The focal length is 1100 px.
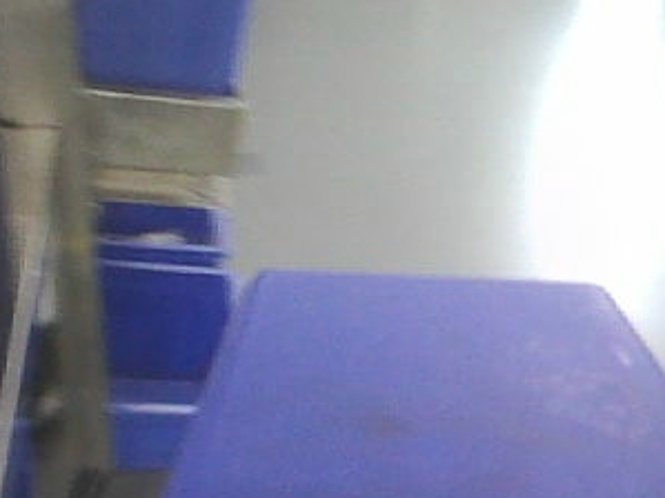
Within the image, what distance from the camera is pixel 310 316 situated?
0.108 metres

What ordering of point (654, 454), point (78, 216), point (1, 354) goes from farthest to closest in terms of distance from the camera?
point (78, 216) > point (1, 354) > point (654, 454)

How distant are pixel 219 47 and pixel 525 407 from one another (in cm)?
80.0

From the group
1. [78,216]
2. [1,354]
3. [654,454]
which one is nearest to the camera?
[654,454]

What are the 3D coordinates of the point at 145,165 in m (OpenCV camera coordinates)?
(-0.157, -0.071, 0.942)

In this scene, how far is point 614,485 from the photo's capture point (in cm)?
8.1

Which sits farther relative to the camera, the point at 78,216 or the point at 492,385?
the point at 78,216

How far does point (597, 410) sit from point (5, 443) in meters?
0.469

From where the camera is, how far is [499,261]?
9.070 feet

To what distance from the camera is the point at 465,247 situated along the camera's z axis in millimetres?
2806

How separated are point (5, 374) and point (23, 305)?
74 mm

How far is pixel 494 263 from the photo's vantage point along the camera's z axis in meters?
2.740

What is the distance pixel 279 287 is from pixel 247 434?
3.0cm

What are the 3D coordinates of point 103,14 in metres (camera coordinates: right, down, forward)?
(-0.179, -0.186, 0.880)

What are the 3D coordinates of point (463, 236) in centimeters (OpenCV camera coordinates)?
(34.5, -3.3, 283.9)

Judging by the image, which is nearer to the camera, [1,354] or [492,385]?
[492,385]

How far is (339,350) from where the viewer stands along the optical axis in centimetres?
10.2

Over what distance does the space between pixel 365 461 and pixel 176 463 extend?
14mm

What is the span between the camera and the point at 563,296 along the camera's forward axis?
113 mm

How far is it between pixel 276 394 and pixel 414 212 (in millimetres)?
2841

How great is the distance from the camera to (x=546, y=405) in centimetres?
9.3

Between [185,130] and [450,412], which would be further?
[185,130]

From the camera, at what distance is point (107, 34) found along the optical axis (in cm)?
88.7
